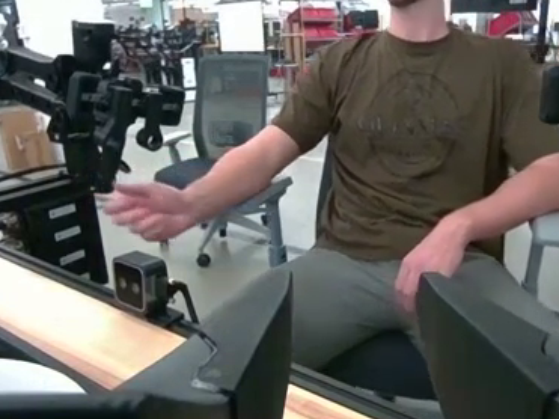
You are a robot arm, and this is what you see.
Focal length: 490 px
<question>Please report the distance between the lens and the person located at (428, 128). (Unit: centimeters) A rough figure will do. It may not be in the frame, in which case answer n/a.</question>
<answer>74</answer>
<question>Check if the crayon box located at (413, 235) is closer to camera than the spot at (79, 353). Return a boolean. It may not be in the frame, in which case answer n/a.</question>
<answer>n/a</answer>
